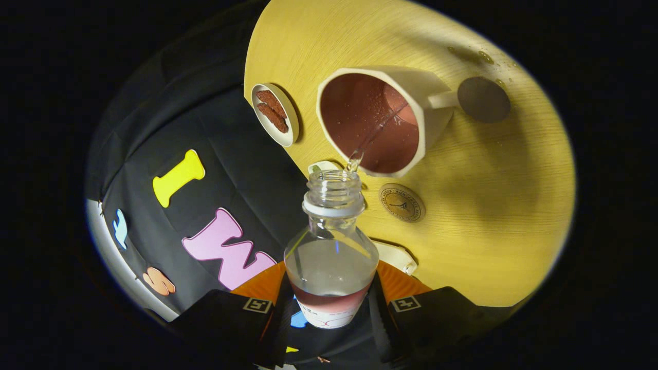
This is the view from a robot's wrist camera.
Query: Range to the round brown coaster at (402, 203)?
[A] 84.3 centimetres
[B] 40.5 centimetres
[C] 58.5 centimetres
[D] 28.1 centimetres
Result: [D]
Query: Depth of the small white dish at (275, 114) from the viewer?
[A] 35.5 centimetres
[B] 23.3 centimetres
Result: [A]
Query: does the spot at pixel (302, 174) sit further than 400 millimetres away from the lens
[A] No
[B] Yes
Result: [B]
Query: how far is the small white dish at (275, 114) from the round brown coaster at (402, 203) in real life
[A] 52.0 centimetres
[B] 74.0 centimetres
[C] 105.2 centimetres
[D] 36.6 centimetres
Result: [D]
